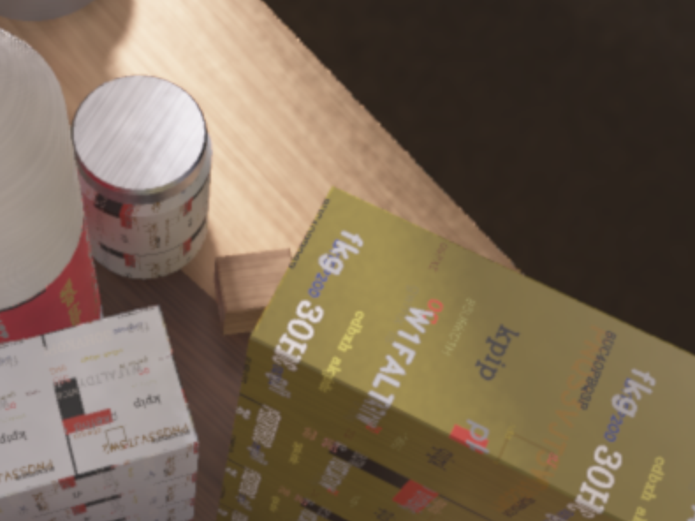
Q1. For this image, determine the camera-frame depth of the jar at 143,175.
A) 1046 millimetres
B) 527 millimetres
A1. B)

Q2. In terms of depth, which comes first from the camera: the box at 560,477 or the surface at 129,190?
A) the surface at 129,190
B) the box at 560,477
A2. B)

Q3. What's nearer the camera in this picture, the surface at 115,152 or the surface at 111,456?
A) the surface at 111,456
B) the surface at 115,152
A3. A)

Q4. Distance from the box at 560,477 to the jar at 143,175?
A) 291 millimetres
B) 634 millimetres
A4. A)

